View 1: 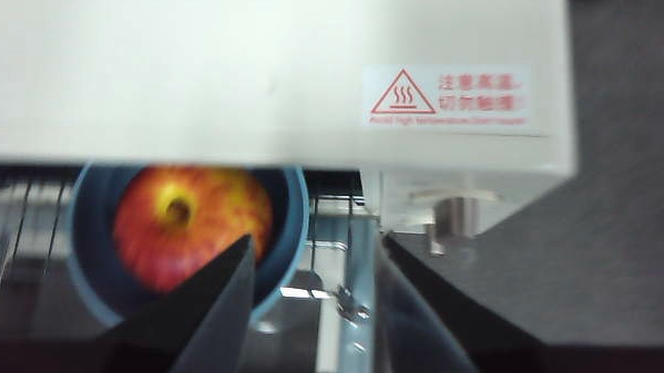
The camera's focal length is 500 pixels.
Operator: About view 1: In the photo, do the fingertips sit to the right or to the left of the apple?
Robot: right
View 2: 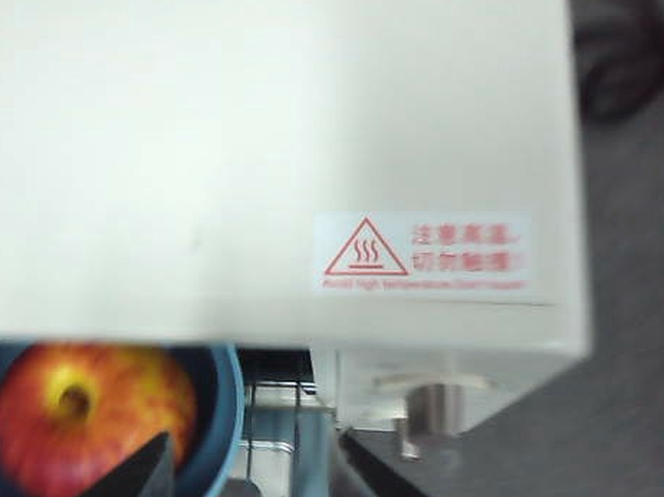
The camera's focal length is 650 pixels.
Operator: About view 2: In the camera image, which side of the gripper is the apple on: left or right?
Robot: left
